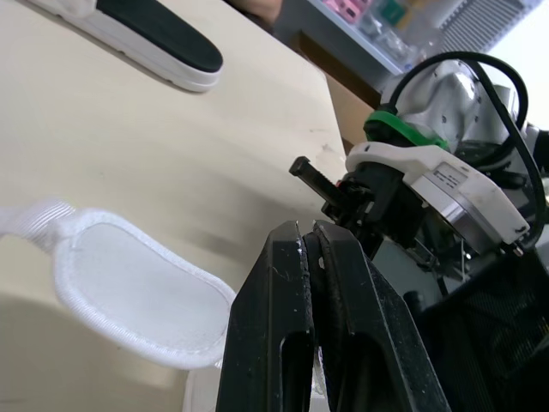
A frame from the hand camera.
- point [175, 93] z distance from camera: 31 centimeters
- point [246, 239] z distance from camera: 25 centimeters
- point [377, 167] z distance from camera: 21 centimeters
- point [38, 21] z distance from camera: 25 centimeters
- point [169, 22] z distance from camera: 32 centimeters
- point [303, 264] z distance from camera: 7 centimeters
